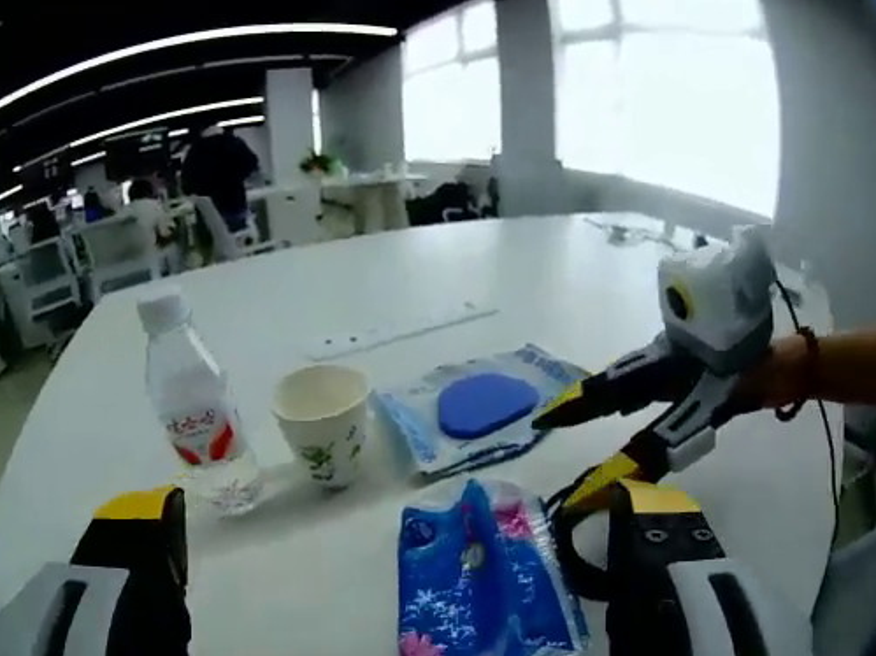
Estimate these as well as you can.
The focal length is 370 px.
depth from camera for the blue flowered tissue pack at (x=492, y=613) About 0.158 metres.
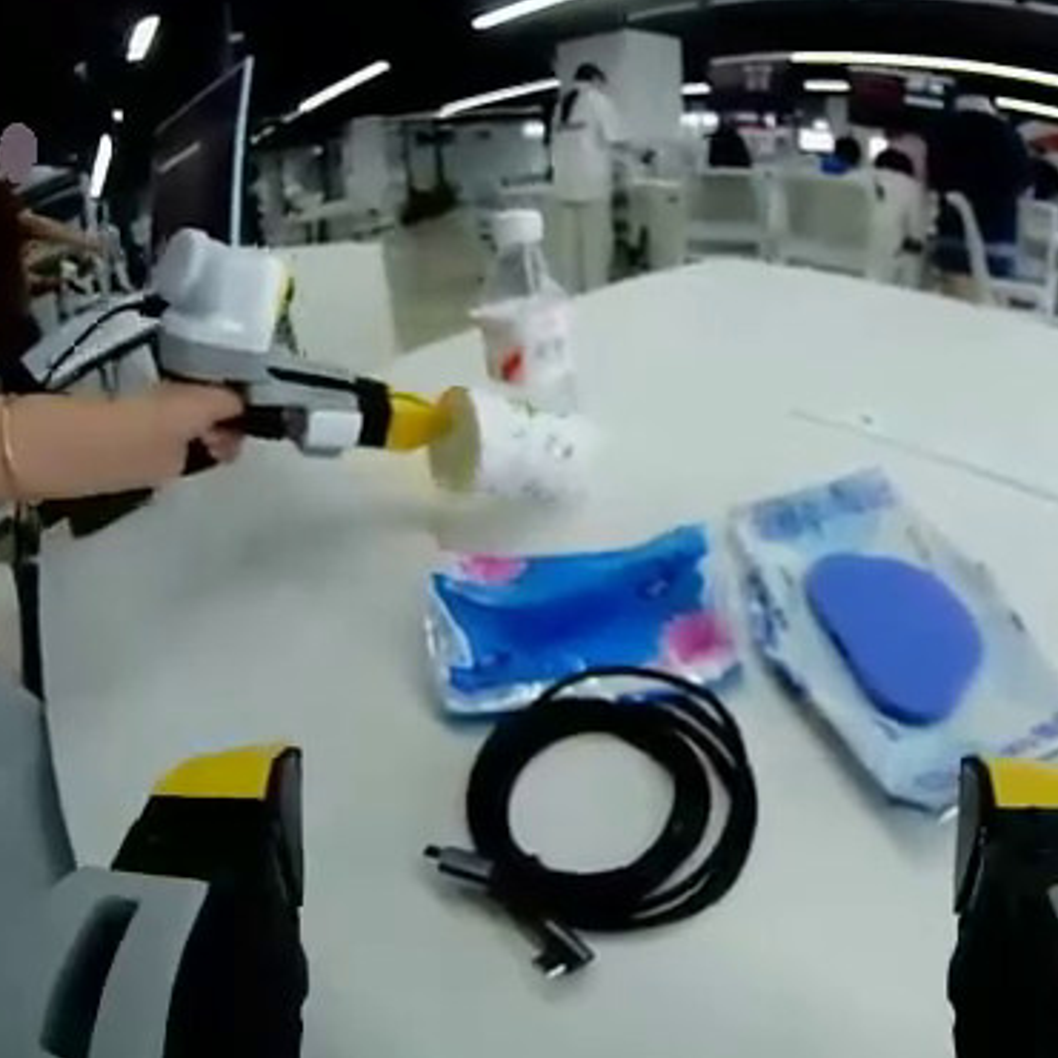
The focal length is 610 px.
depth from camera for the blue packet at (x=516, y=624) About 0.263 metres.
